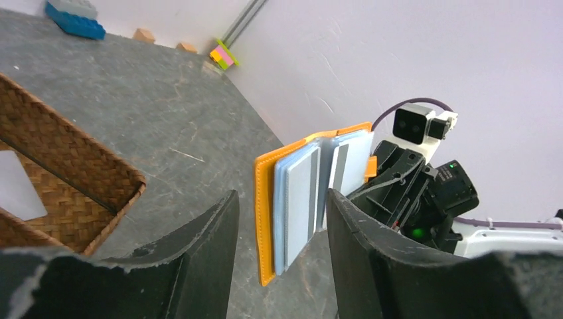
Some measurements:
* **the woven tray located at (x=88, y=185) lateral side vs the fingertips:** left
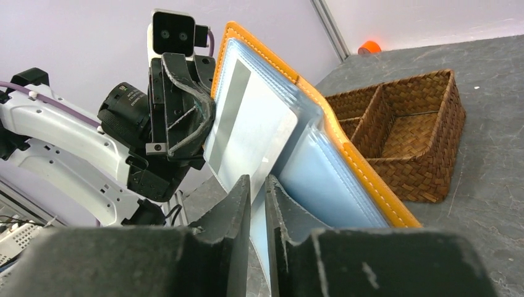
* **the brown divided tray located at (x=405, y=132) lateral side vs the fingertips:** right
